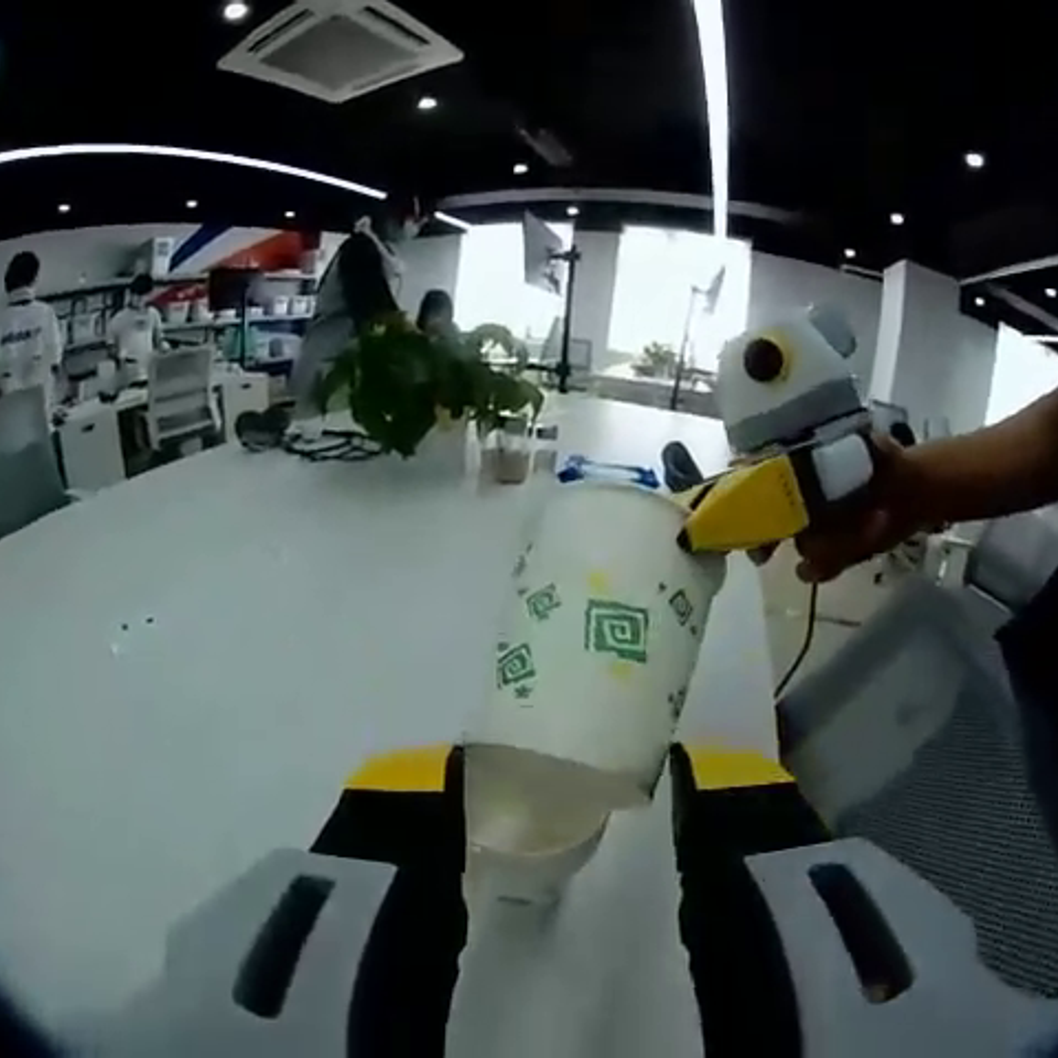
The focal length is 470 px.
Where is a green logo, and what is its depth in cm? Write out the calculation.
Position in the image: (618, 629)
Edges: (585, 624), (646, 636)
Apparent span = √((646 - 585)² + (636 - 624)²) = 62 px
Actual span ≈ 1.6 cm
Depth = focal length × actual span / apparent span = 470 × 1.6 / 62 = 12.1 cm
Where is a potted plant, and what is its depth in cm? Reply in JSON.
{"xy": [406, 380], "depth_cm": 67.2}
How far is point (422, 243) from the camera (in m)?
5.37
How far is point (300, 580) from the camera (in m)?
0.47
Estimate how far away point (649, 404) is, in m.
3.48
